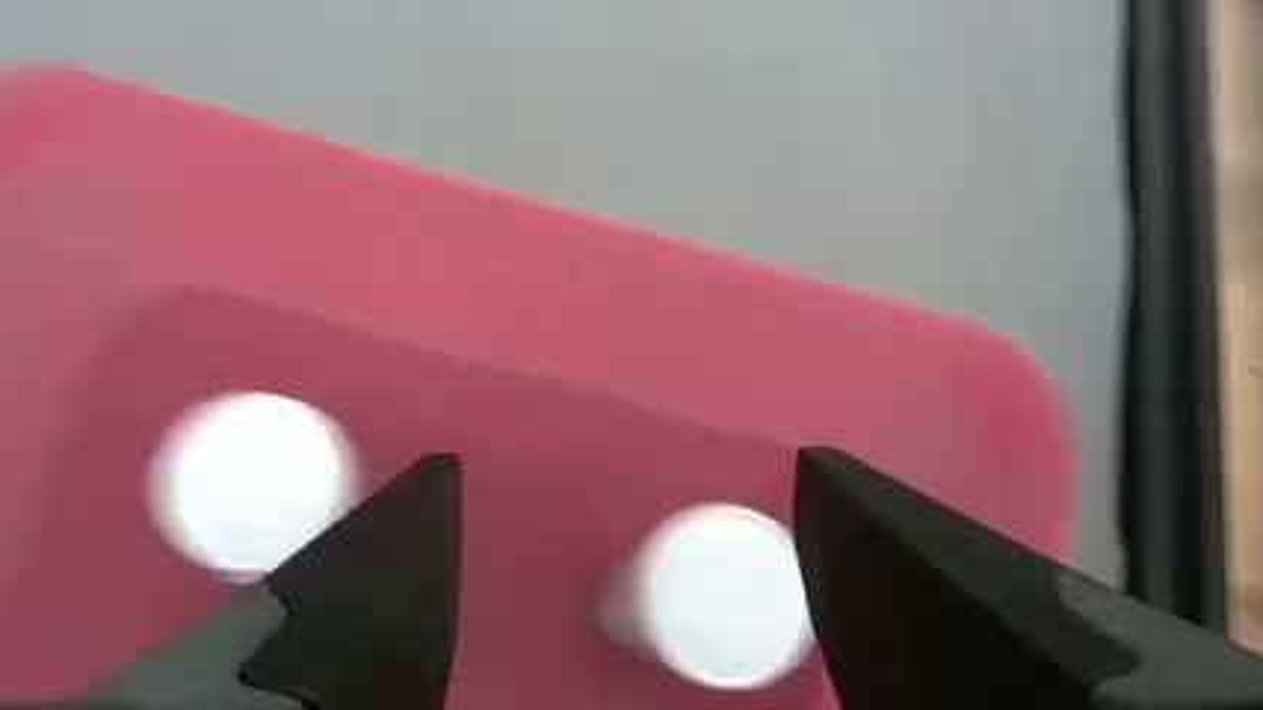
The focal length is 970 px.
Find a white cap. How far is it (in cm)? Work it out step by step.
Position in the image: (255, 462)
Endpoints: (178, 548), (319, 408)
Size in pixels = sqrt((319 - 178)^2 + (548 - 408)^2) = 199 px
Physical size ≈ 2.7 cm
Distance from the camera = focal length * physical size / size in pixels = 970 * 2.7 / 199 = 13.2 cm
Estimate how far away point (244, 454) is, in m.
0.135
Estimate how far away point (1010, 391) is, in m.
0.208
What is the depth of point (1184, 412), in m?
0.207
